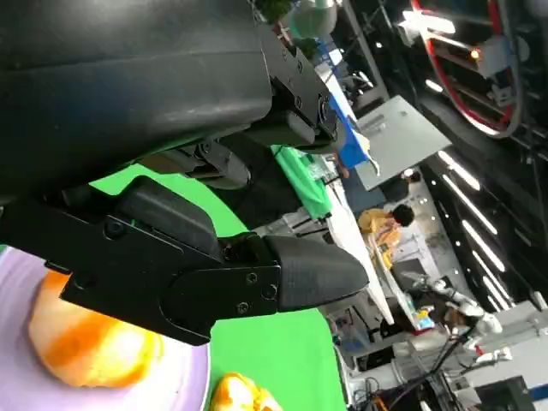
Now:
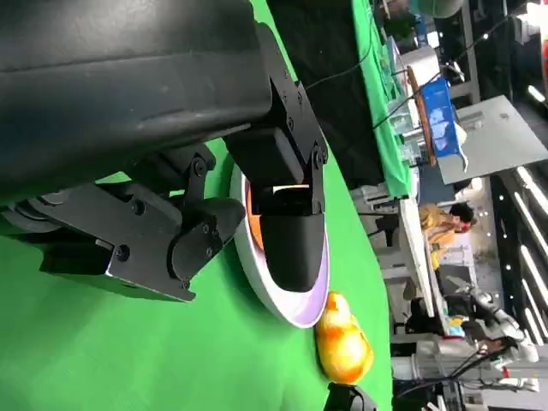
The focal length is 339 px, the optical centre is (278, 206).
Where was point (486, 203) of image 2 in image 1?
[423, 190]
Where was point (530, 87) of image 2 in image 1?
[427, 81]
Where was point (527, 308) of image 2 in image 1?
[484, 277]
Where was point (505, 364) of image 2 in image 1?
[476, 342]
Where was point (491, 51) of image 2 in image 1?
[387, 57]
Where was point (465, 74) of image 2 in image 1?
[372, 81]
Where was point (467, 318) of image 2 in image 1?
[433, 307]
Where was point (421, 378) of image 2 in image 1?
[406, 381]
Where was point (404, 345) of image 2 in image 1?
[382, 352]
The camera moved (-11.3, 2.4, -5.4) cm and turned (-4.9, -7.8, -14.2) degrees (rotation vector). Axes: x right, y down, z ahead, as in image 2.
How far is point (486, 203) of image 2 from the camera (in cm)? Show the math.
In image 1: (423, 190)
Lens distortion: small
Without the rotation = (423, 190) rotated by (4.9, 7.8, 14.2) degrees = (485, 204)
Shift in x = 485 − 486 = -1 px, too small to triangulate
Depth by eye ≈ 512.8 cm
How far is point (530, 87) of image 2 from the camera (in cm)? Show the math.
In image 1: (427, 81)
Lens distortion: small
Without the rotation = (427, 81) rotated by (4.9, 7.8, 14.2) degrees = (526, 87)
Shift in x = 526 − 530 = -4 px, too small to triangulate
Depth by eye ≈ 507.5 cm
